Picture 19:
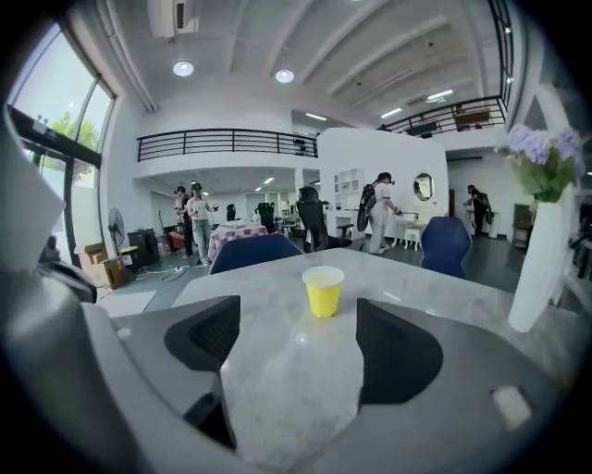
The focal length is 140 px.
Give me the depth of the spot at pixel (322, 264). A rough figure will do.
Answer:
48cm.
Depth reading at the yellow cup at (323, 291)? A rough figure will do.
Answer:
21cm.
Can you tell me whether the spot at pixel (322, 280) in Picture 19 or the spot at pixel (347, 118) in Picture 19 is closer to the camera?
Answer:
The spot at pixel (322, 280) in Picture 19.
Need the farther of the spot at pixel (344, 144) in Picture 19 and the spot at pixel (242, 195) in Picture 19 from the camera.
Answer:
The spot at pixel (242, 195) in Picture 19.
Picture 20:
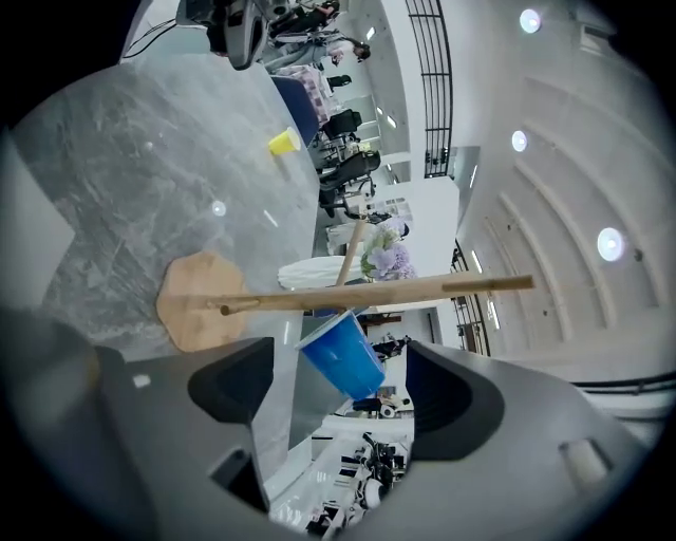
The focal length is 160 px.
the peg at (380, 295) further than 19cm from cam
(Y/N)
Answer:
N.
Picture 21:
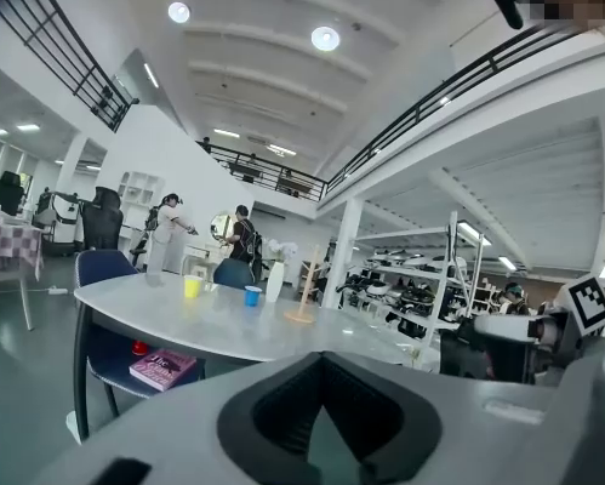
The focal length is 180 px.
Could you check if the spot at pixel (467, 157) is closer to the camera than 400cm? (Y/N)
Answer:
Y.
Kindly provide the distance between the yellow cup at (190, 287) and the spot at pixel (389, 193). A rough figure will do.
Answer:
349cm.
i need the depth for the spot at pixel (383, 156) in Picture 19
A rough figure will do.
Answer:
275cm.
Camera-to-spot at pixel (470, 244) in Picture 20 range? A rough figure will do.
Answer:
646cm.
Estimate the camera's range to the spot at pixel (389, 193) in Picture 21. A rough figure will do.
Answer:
322cm.
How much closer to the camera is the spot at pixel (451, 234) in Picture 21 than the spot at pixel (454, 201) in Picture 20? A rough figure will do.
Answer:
244cm.
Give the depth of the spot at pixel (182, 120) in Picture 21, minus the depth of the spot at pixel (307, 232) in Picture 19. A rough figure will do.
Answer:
379cm.
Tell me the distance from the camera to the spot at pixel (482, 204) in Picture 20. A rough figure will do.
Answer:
477cm.
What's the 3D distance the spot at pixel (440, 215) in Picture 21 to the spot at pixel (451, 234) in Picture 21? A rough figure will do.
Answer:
259cm.
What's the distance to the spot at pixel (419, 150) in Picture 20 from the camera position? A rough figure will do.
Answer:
372cm.
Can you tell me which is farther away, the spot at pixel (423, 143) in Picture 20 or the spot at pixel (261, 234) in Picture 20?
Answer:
The spot at pixel (423, 143) in Picture 20.
